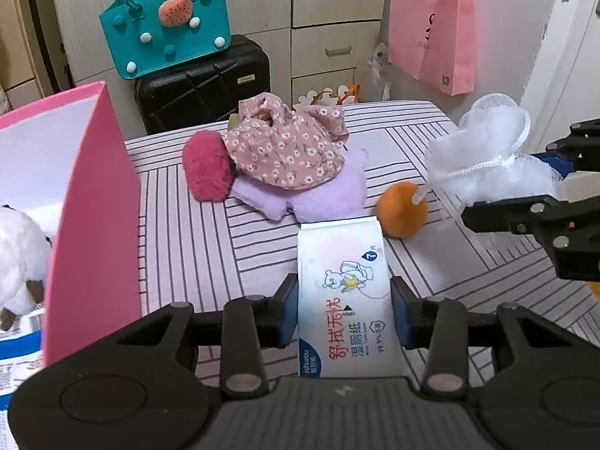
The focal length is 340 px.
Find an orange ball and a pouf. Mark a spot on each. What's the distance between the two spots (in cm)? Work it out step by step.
Orange ball: at (402, 211), depth ≈ 23.3 cm
Pouf: at (485, 149), depth ≈ 17.0 cm
Gap in the image plane ≈ 4.9 cm
Depth gap = 23.3 - 17.0 = 6.3 cm
Total distance = sqrt(gap in the image plane^2 + depth gap^2) = sqrt(4.9^2 + 6.3^2) = 8.0 cm
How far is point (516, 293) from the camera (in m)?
0.237
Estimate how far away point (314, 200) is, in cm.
24.9
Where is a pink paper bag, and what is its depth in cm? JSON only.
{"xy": [435, 39], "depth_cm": 80.1}
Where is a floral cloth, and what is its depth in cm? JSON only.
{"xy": [283, 149], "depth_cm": 23.9}
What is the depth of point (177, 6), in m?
0.591
